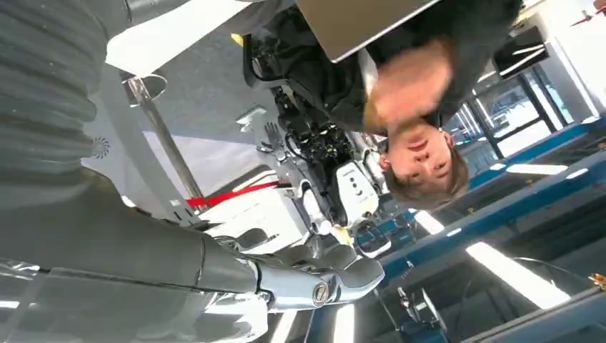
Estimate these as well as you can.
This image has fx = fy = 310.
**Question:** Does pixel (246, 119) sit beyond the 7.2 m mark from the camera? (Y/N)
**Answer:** N

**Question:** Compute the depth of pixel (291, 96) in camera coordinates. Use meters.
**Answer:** 2.167 m from the camera.

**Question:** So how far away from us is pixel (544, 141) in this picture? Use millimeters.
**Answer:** Somewhere near 4901 mm.

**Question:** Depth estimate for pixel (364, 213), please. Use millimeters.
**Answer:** The camera is 1992 mm from pixel (364, 213).

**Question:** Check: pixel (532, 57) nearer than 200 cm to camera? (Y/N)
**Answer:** N

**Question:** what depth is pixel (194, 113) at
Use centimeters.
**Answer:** It's about 290.5 cm away.

